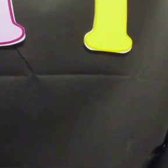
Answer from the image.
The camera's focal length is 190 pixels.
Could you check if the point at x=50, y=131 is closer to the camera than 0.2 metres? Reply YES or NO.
NO.
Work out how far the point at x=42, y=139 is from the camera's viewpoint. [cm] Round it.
Approximately 50 centimetres.
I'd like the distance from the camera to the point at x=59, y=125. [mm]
Approximately 507 millimetres.
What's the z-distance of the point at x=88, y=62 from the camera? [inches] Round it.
Approximately 20 inches.
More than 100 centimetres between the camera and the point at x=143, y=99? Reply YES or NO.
NO.
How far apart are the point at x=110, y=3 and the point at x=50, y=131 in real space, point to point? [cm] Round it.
Approximately 43 centimetres.
